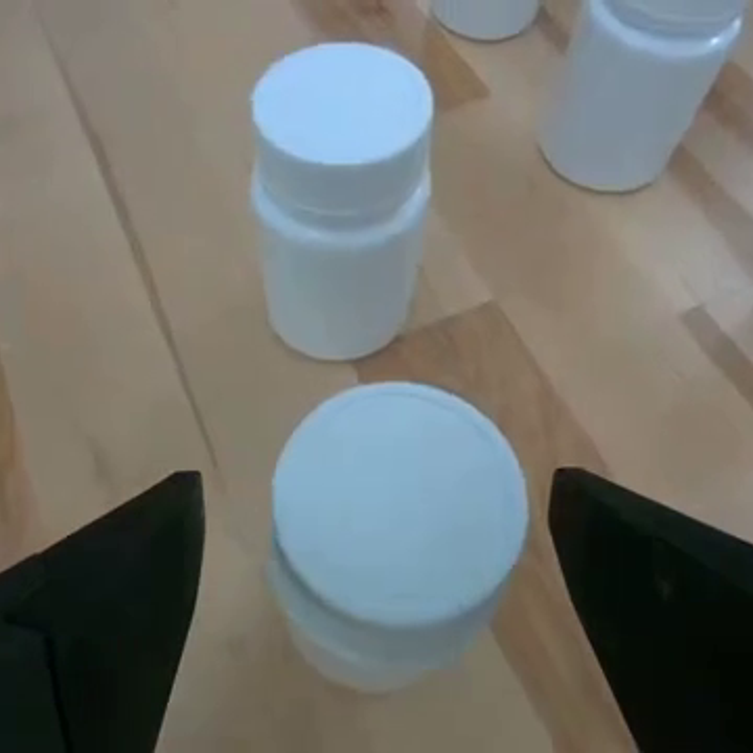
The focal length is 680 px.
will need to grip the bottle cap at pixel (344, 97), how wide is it 1.3 inches.
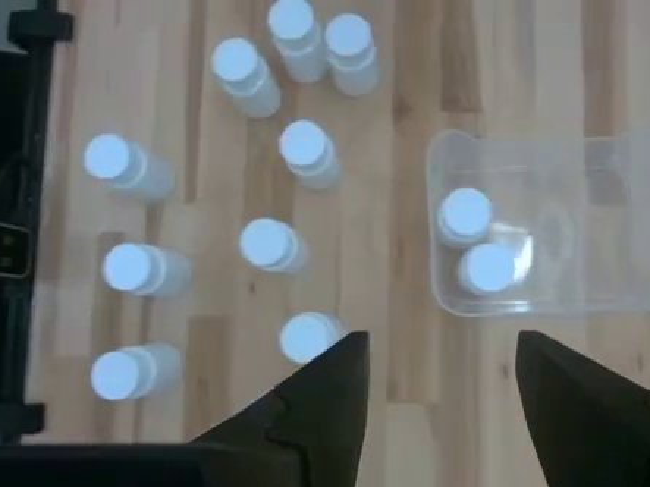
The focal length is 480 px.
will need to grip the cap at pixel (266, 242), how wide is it 1.5 inches.
